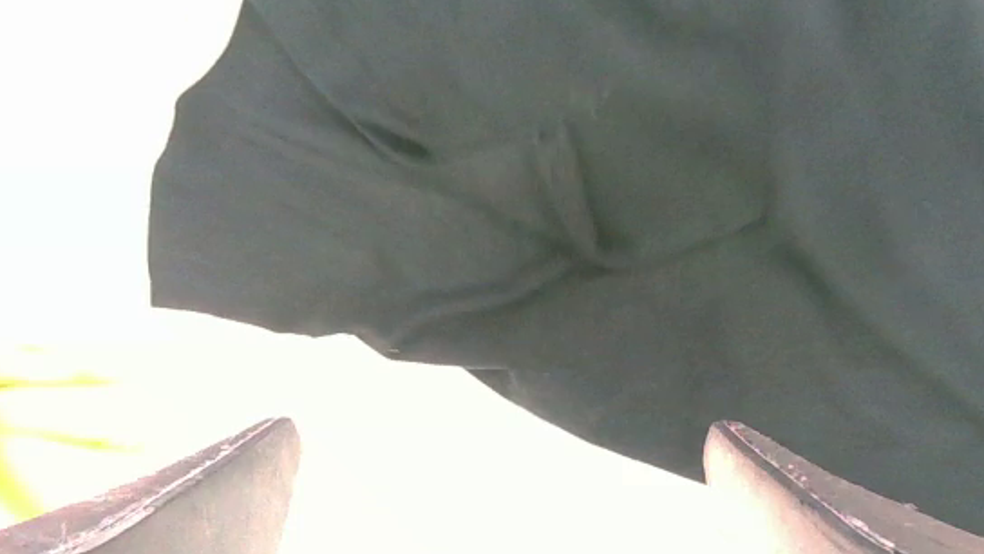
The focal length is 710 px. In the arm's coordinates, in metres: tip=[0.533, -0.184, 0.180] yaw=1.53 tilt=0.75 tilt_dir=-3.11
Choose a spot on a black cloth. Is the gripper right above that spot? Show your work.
Black cloth: at (666, 169)
Going straight down, the gripper lands at: (541, 343)
Offset right in the picture ≈ 0.050 m
Offset up in the picture ≈ 0.072 m
Picture right, in the arm's axes = (cos(yaw), sin(yaw)) = (cos(1.53), sin(1.53)) = (0.041, 0.999)
Picture up, in the arm's axes = (-sin(yaw), cos(yaw)) = (-0.999, 0.041)
Move = offset right · picture right + offset up · picture up = 0.050 · (0.041, 0.999) + 0.072 · (-0.999, 0.041) = (-0.070, 0.053) m
New position = tip + move = (0.533, -0.184) + (-0.070, 0.053) = (0.463, -0.131) m
Length of the move = √((-0.070)² + 0.053²) = 0.088 m
Lined up (within 0.02 m)? 0.088 ≥ 0.02, so no
